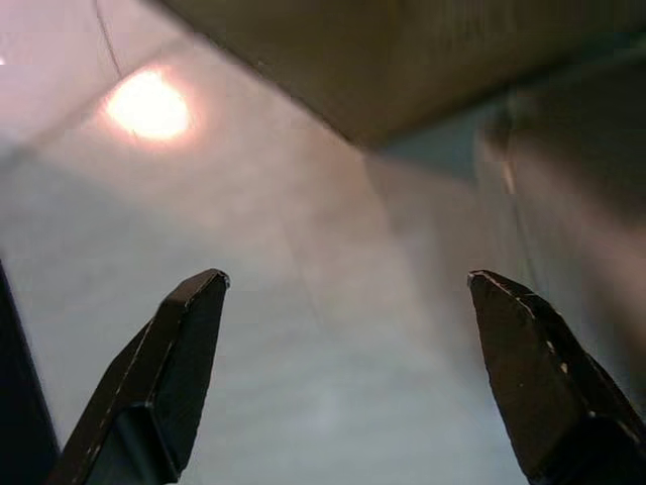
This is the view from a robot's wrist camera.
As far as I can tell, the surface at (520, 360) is 8.5 centimetres from the camera.
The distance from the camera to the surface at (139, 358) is 7.3 centimetres.
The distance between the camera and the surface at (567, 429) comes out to 6.9 centimetres.
